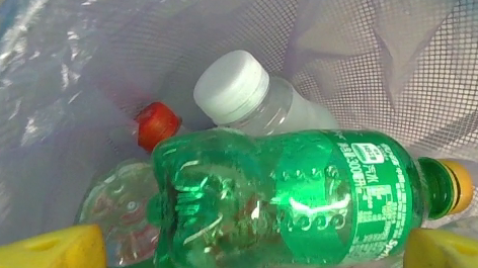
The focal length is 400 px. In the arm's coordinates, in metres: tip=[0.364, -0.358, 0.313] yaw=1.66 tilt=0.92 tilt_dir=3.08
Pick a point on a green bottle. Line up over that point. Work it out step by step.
Green bottle: pixel (244, 205)
Spot straight below the gripper: (225, 260)
Gap right in the image ~ 0.006 m
Gap up in the image ~ 0.019 m
Image right, in the arm's axes = (cos(yaw), sin(yaw)) = (cos(1.66), sin(1.66)) = (-0.089, 0.996)
Image up, in the arm's axes = (-sin(yaw), cos(yaw)) = (-0.996, -0.089)
Move = gap right * image right + gap up * image up = 0.006 * (-0.089, 0.996) + 0.019 * (-0.996, -0.089) = (-0.019, 0.004) m
Target = tip + move = (0.364, -0.358) + (-0.019, 0.004) = (0.345, -0.354) m
Length of the move = sqrt((-0.019)**2 + 0.004**2) = 0.019 m
Lined up before the move (within 0.02 m)? 0.019 < 0.02, so yes
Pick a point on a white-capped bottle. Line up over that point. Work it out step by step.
White-capped bottle: pixel (246, 99)
Spot straight below the gripper: (225, 260)
Gap right in the image ~ 0.012 m
Gap up in the image ~ 0.077 m
Image right, in the arm's axes = (cos(yaw), sin(yaw)) = (cos(1.66), sin(1.66)) = (-0.089, 0.996)
Image up, in the arm's axes = (-sin(yaw), cos(yaw)) = (-0.996, -0.089)
Move = gap right * image right + gap up * image up = 0.012 * (-0.089, 0.996) + 0.077 * (-0.996, -0.089) = (-0.078, 0.005) m
Target = tip + move = (0.364, -0.358) + (-0.078, 0.005) = (0.286, -0.353) m
Length of the move = sqrt((-0.078)**2 + 0.005**2) = 0.078 m
Lined up before the move (within 0.02 m)? 0.078 >= 0.02, so no
